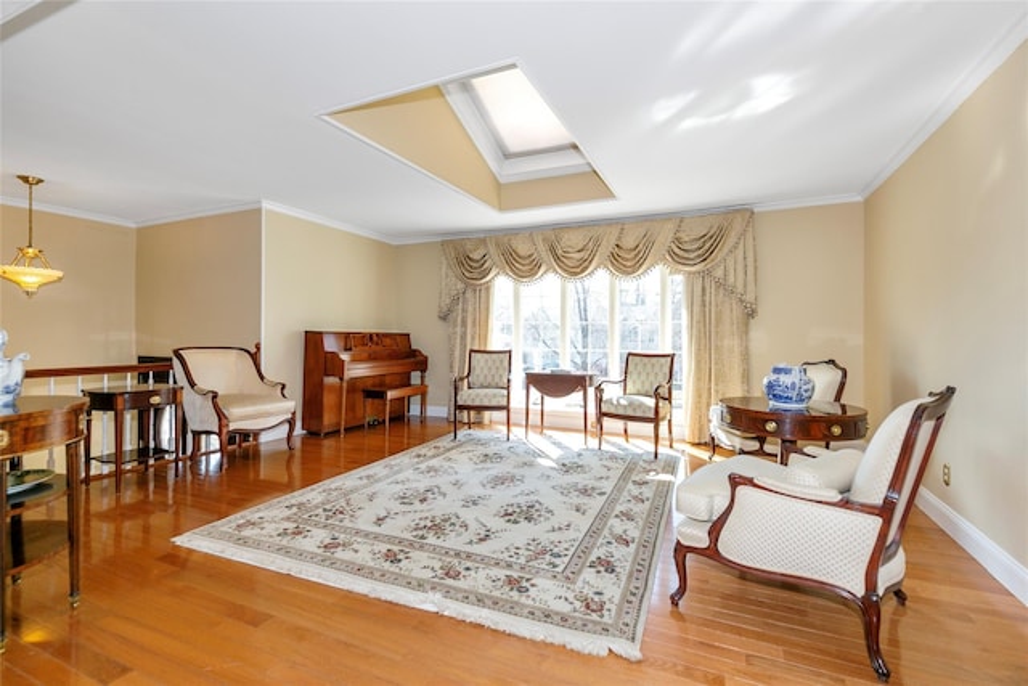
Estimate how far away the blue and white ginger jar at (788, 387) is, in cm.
257.6
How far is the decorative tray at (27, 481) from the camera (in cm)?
186.4
